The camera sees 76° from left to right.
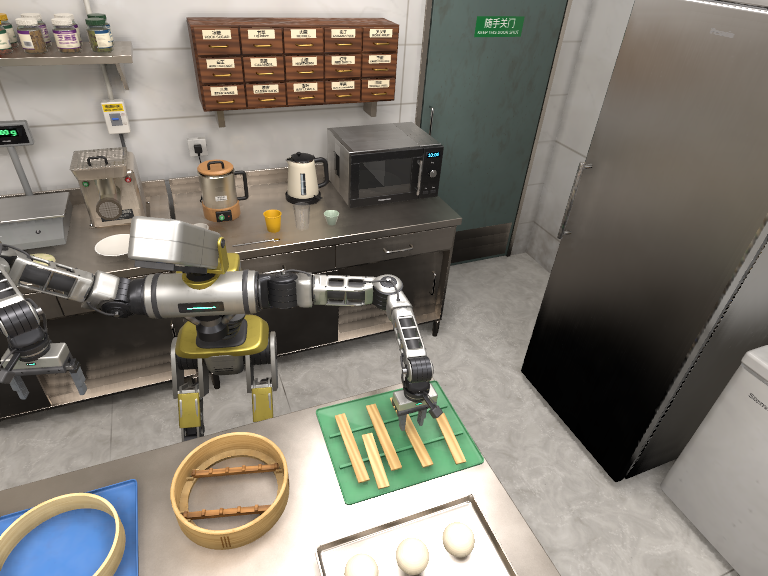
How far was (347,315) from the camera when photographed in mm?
2650

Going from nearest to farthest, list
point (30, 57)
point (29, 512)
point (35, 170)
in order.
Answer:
point (29, 512)
point (30, 57)
point (35, 170)

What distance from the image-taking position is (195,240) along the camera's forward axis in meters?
1.167

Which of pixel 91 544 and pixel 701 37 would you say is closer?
pixel 91 544

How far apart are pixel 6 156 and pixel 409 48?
1.940 metres

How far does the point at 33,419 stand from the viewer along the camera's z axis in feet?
7.570

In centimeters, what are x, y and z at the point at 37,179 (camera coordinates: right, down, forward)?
(-157.7, -49.4, 224.6)

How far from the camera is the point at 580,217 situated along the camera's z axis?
6.750 feet

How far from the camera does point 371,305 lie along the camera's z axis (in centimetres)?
267.5

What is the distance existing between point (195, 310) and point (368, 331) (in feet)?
4.807

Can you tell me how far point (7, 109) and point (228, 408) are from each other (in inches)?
63.09

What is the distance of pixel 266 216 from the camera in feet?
7.199

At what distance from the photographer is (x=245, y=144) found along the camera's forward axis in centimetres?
251.2

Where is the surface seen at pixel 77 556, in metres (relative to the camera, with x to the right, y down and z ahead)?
(-0.667, 0.584, 1.074)

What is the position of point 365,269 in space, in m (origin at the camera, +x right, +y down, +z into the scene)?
(-0.094, -0.094, 2.517)

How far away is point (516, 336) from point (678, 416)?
42.78 inches

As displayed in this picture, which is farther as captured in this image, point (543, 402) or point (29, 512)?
point (543, 402)

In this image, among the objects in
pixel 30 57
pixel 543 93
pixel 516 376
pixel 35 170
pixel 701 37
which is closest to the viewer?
pixel 701 37

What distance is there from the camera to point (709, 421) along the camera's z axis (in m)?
1.866

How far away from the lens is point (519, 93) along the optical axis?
294.2cm

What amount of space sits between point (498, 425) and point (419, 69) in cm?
189.3

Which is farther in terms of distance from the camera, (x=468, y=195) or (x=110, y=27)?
(x=468, y=195)

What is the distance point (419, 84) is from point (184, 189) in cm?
135.7
